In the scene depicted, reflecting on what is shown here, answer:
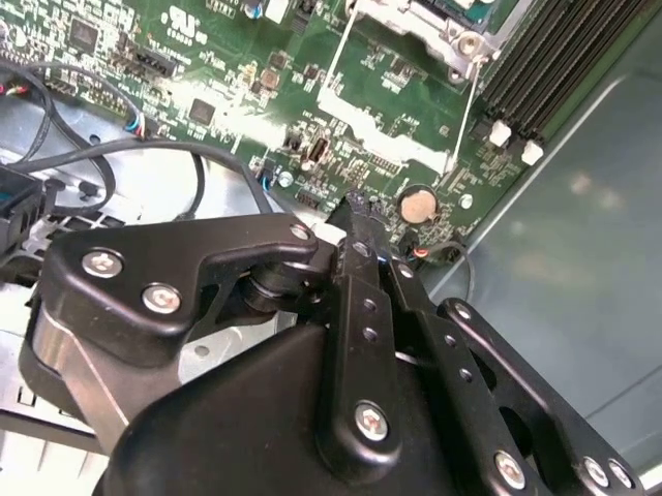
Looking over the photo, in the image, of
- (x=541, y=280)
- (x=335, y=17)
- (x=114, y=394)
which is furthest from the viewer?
(x=541, y=280)

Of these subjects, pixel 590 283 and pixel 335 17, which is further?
pixel 590 283

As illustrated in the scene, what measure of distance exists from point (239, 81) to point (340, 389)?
0.555 feet

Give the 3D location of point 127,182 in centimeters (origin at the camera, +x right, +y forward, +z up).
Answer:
(-11.6, 23.6, 3.7)

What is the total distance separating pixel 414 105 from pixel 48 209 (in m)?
0.173

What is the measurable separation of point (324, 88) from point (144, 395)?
16.7cm

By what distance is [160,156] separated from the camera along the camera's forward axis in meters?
0.227

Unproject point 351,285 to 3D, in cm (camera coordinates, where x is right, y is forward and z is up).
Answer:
(0.5, 9.7, -0.9)

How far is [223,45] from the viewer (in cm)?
18.5

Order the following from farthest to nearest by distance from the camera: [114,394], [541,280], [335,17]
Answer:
[541,280]
[335,17]
[114,394]

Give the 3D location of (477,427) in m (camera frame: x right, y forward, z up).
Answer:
(0.026, 0.071, -0.031)

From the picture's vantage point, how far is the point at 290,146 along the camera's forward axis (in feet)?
0.691

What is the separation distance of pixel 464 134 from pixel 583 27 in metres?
0.066

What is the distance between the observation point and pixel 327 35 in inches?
7.21

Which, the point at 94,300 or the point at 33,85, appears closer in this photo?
the point at 94,300

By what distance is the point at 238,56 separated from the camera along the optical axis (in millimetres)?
187

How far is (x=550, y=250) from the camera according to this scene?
235 mm

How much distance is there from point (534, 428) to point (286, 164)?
165 millimetres

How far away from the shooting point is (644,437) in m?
0.330

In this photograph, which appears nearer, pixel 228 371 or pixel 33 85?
pixel 228 371

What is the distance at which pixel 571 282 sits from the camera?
0.250 metres

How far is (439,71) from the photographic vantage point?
19.2cm
